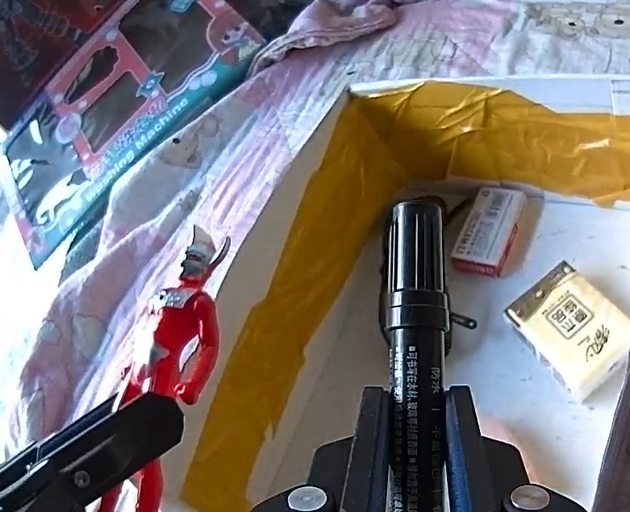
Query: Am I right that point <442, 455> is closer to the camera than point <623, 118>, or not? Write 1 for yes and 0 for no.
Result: 1
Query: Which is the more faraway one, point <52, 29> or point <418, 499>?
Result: I think point <52, 29>.
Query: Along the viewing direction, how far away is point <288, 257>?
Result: The camera is 0.336 m from point <288, 257>.
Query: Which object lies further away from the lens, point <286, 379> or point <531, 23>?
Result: Point <531, 23> sits farther back.
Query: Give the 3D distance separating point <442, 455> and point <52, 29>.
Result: Straight line: 0.916 m.
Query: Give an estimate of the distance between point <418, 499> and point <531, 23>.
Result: 0.555 m or so.
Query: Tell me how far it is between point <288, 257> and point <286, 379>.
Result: That's roughly 0.085 m.
